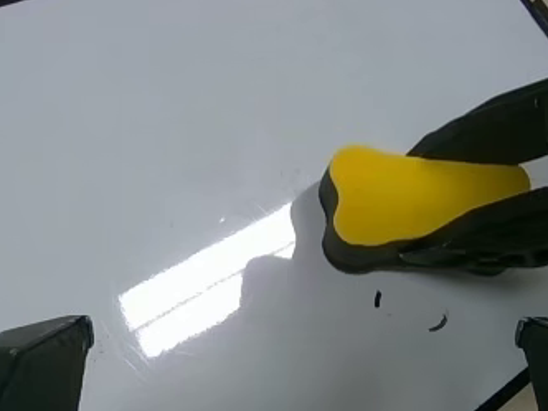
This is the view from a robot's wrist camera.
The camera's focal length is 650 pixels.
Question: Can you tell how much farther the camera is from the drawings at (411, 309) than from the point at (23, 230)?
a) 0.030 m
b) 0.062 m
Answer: a

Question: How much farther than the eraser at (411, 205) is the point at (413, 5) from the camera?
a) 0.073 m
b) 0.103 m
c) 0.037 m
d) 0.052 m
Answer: a

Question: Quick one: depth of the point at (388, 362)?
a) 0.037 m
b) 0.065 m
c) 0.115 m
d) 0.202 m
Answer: d

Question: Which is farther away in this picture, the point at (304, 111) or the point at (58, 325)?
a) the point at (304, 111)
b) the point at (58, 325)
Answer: a

